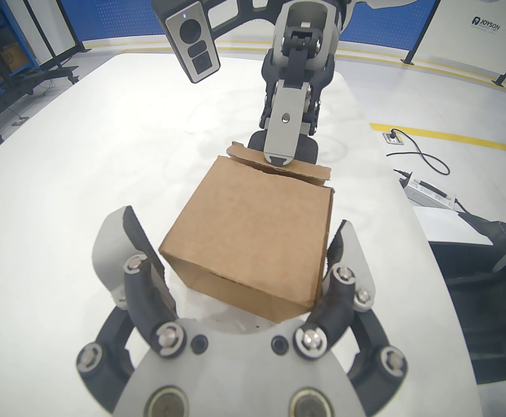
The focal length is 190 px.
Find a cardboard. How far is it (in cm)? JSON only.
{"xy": [246, 242], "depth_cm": 9.8}
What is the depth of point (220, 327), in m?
0.144
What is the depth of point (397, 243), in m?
0.194
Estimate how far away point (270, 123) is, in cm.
12.7
